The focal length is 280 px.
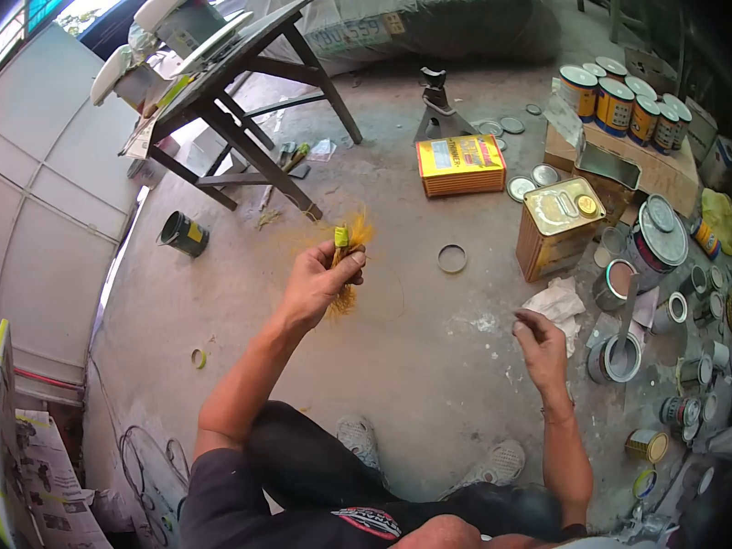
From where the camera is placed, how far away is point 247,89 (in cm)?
186.6

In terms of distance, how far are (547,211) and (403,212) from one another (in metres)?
0.46

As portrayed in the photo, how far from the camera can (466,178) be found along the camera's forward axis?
2.347ft

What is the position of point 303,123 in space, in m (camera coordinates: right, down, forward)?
(-0.308, -0.772, 1.263)

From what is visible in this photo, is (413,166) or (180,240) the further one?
(180,240)

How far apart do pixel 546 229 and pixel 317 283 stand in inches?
16.30

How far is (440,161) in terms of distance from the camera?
28.92 inches

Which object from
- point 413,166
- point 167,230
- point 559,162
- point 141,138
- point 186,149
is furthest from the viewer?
point 186,149

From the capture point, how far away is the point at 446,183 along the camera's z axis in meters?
0.74

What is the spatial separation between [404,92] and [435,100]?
1.727 feet

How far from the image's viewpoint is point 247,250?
1.08 m

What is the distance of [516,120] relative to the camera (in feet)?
2.70

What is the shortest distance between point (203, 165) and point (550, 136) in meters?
1.53

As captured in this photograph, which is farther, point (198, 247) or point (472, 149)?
point (198, 247)

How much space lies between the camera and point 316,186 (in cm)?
103.3

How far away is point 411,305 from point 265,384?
484 millimetres

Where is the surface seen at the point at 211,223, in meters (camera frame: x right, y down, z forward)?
(-0.796, -0.270, 1.281)

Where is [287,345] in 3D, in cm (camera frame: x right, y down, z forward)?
(-9.4, 8.5, 32.0)

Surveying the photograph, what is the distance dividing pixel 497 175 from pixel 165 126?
87.2 centimetres

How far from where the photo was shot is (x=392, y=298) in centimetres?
75.8

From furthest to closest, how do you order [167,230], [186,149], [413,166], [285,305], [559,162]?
1. [186,149]
2. [167,230]
3. [413,166]
4. [559,162]
5. [285,305]

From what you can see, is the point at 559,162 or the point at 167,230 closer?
the point at 559,162

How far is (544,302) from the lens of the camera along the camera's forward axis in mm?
544
